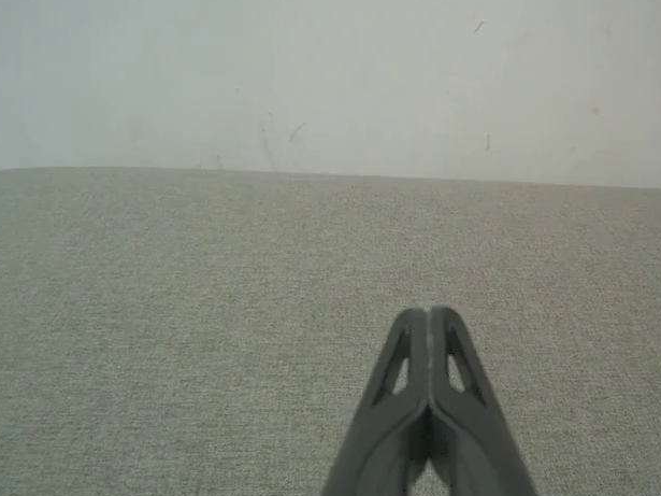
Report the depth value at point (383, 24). 55.3 centimeters
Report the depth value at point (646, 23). 51.7 centimeters
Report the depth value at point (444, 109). 59.5 centimeters
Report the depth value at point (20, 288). 35.0 centimeters
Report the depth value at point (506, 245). 36.2 centimeters
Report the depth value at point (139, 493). 23.3 centimeters
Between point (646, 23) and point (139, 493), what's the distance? 60.7 centimeters
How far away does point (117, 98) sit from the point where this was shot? 63.0 centimeters
